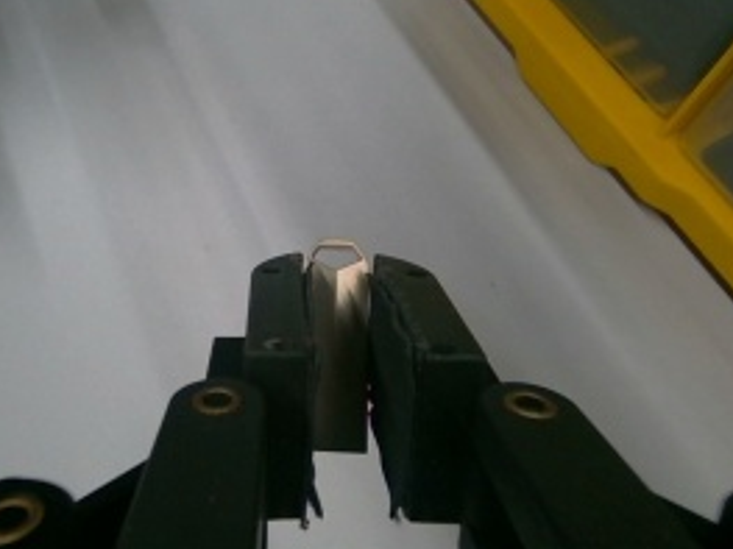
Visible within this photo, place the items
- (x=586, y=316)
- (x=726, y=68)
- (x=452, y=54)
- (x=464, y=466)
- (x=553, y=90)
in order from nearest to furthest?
(x=464, y=466), (x=726, y=68), (x=586, y=316), (x=553, y=90), (x=452, y=54)

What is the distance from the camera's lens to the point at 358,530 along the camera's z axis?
18.8cm

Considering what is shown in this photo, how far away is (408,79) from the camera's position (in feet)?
0.860

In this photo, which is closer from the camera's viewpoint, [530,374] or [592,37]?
[530,374]

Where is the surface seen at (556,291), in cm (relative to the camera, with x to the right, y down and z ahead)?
(6.6, 0.6, 22.6)

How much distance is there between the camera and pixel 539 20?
245mm

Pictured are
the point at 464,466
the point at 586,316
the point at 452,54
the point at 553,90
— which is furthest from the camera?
the point at 452,54

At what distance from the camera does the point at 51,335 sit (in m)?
0.204

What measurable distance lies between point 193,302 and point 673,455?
0.164 meters

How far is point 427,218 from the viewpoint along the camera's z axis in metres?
0.235

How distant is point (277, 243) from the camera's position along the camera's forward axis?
22.6 cm

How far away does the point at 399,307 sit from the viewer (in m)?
0.082

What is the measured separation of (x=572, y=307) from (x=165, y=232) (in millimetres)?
150

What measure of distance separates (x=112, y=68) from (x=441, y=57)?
0.146 metres

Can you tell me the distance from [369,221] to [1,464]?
0.504ft

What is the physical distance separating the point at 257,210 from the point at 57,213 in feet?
0.263

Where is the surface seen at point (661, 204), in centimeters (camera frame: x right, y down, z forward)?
(10.3, -2.5, 22.9)

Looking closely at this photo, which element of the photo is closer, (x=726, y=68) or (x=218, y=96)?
(x=726, y=68)

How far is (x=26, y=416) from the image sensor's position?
192mm

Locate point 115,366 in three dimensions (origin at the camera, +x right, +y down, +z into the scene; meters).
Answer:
(-0.088, 0.032, 0.202)

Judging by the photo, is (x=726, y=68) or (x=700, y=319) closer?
(x=726, y=68)

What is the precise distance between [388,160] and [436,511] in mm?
186

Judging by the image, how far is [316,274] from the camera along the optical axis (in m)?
0.093
